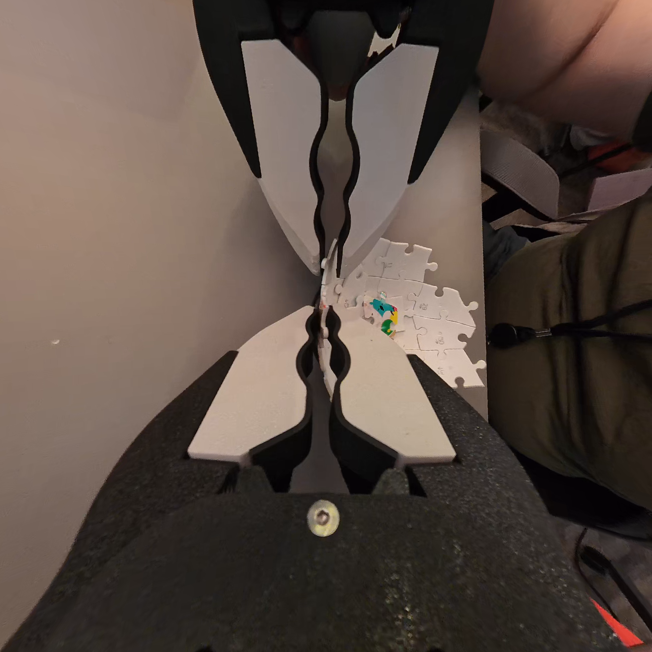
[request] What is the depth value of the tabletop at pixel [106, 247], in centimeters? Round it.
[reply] Roughly 14 centimeters from the viewpoint.
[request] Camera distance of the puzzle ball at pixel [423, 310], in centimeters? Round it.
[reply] It's 19 centimeters away.
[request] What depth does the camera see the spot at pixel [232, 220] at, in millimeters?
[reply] Maybe 163 millimeters.
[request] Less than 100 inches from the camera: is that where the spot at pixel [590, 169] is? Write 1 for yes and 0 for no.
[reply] 1
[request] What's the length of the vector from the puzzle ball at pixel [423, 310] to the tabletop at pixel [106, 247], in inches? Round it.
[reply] Approximately 8 inches.
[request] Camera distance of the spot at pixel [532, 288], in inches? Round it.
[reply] It's about 14 inches away.
